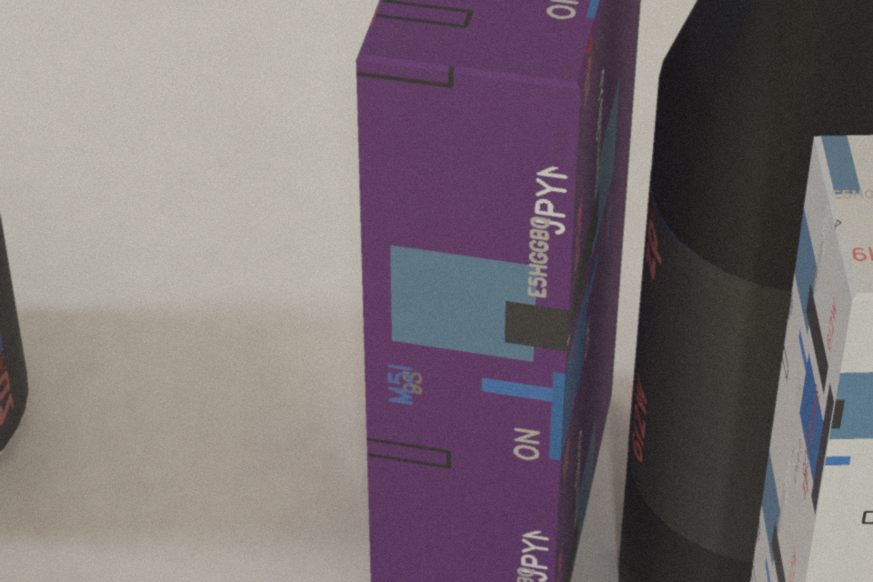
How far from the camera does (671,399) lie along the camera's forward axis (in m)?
0.46

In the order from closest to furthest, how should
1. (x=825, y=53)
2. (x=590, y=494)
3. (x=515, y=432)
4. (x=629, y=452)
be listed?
(x=825, y=53) < (x=515, y=432) < (x=629, y=452) < (x=590, y=494)

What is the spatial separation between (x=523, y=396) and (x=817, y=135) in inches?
3.12

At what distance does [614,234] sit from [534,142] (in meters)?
0.10

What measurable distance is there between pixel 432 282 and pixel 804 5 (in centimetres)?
8.5

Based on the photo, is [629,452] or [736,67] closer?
[736,67]

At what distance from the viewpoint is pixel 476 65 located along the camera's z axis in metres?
0.39

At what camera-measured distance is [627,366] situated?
57.1 cm

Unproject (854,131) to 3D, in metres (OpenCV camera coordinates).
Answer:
(0.072, -0.027, 0.401)

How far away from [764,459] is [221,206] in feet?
0.69

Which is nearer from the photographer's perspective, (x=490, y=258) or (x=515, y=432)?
(x=490, y=258)

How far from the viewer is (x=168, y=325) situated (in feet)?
1.91

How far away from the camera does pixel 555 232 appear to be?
41.3cm

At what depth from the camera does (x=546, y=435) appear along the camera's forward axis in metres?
0.45

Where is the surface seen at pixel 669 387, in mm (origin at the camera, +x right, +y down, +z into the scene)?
(46, 19, 457)

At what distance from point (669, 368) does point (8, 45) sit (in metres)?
0.28

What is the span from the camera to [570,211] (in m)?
0.41

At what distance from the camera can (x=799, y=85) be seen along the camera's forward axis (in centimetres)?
39.9

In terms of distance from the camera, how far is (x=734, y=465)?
45.6cm

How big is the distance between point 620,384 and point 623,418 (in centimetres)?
1.2

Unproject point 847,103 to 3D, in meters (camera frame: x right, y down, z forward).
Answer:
(0.070, -0.032, 0.399)

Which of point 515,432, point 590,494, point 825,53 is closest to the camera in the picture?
point 825,53

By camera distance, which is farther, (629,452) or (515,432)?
(629,452)
